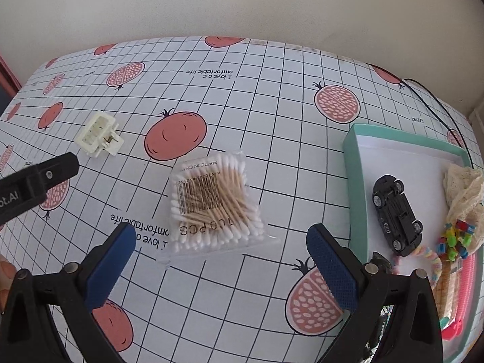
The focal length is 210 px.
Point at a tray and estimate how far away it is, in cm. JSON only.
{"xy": [355, 175], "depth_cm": 15.3}
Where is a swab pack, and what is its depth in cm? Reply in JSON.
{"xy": [216, 207], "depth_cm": 14.7}
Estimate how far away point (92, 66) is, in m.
0.342
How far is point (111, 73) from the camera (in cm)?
30.6
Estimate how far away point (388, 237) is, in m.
0.122
